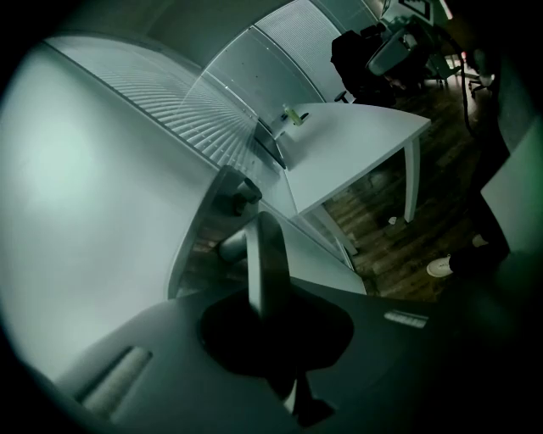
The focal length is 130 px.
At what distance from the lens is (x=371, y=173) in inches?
40.45

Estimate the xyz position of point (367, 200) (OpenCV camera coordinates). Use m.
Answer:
(0.829, -0.119, 0.946)

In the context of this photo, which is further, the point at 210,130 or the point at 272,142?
the point at 272,142

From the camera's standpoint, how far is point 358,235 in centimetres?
87.3

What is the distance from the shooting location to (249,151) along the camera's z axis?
0.51 meters

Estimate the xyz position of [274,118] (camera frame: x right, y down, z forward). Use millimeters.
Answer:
(55, -1732, 1982)

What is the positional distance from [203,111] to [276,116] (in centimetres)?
211.5

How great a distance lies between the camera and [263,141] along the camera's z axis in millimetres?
583

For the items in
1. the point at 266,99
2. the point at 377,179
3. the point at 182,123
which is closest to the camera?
the point at 182,123

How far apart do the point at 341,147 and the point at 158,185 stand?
586 millimetres

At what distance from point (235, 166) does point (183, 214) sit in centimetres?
22.8

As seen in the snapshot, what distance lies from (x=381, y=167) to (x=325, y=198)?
1112 millimetres

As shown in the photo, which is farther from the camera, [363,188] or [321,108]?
[363,188]

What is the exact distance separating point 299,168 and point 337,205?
0.77 m

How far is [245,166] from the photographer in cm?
38.9

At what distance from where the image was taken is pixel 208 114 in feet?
1.32

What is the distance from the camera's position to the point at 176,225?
14.1 centimetres

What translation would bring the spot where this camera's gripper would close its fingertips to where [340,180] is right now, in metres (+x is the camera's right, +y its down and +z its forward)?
(0.217, -0.162, 0.270)

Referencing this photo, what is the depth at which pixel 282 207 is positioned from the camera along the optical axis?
0.41 metres

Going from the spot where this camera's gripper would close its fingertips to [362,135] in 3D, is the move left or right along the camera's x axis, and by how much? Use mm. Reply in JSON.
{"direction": "right", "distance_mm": 347}

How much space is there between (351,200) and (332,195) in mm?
856

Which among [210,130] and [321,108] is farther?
[321,108]

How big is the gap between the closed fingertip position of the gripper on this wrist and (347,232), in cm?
104.3

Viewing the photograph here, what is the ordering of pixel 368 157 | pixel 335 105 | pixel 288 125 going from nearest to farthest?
pixel 368 157 < pixel 335 105 < pixel 288 125

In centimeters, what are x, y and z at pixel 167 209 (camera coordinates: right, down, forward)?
(-13.5, -0.6, 13.9)

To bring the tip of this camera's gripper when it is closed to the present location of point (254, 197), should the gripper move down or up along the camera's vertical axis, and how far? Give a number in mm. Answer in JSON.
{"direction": "up", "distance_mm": 73}

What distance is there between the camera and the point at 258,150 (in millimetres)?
610
